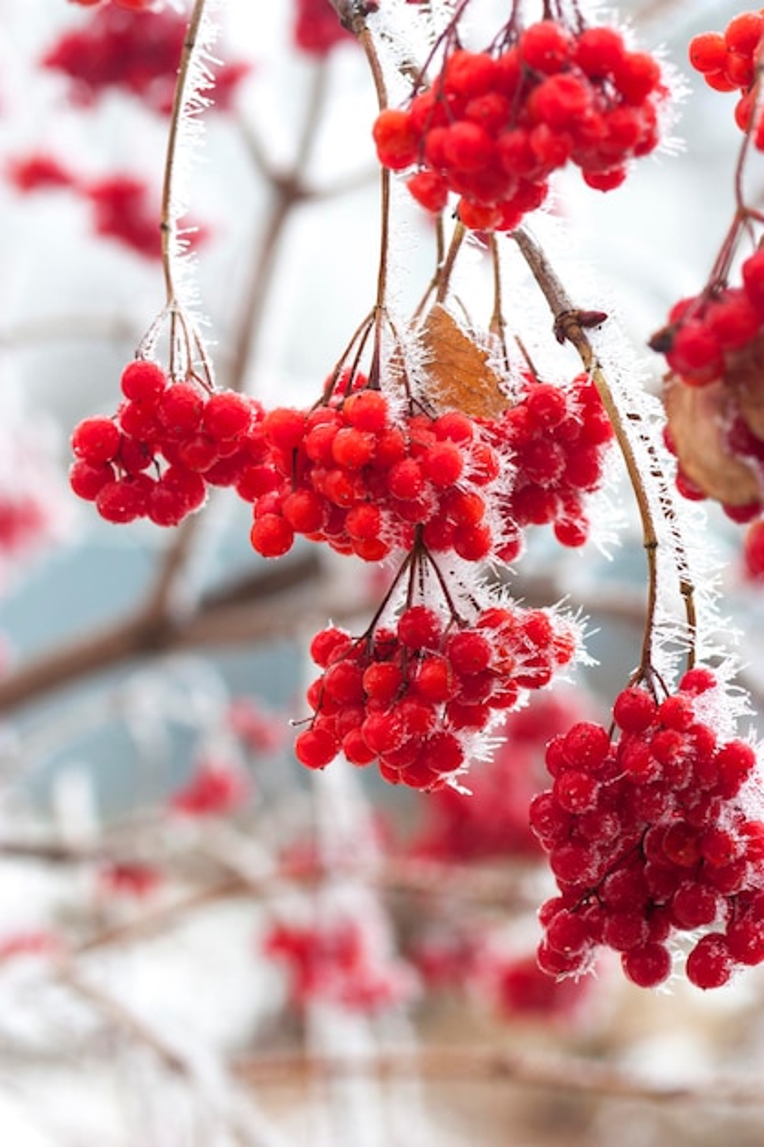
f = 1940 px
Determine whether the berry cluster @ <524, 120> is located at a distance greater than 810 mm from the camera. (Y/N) N
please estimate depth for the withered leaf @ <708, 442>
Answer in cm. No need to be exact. 32 cm
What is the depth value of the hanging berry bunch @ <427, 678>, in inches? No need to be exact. 14 in
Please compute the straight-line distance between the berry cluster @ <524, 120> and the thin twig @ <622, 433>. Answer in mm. 57 mm
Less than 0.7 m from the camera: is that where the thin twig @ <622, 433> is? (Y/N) Y
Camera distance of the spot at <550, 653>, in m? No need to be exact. 0.37 m
